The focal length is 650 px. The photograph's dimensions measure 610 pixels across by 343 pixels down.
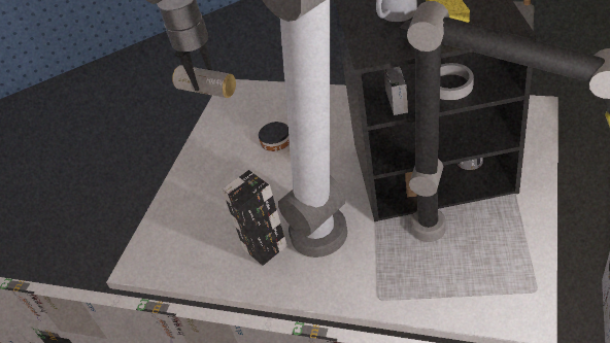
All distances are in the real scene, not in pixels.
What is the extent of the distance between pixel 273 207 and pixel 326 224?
124 mm

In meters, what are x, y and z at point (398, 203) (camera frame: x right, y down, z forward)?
(0.217, 0.074, 1.509)

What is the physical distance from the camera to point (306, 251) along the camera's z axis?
1442mm

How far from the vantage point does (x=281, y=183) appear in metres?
1.628

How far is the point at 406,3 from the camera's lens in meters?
1.246

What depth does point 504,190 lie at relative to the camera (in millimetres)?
1485

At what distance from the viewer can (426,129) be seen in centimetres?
120.5

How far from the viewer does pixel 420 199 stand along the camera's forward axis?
1356 mm

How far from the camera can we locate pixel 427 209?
1.370m

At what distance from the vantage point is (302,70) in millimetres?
1049

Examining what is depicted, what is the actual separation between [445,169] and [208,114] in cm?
70.1

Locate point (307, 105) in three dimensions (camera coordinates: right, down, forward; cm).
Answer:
(0.5, -11.3, 111.6)

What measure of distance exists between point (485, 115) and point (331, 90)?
1.738ft

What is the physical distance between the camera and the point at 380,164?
1.407 metres

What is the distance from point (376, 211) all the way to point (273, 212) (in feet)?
0.784

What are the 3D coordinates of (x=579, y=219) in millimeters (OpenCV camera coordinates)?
(1023, 181, 2389)
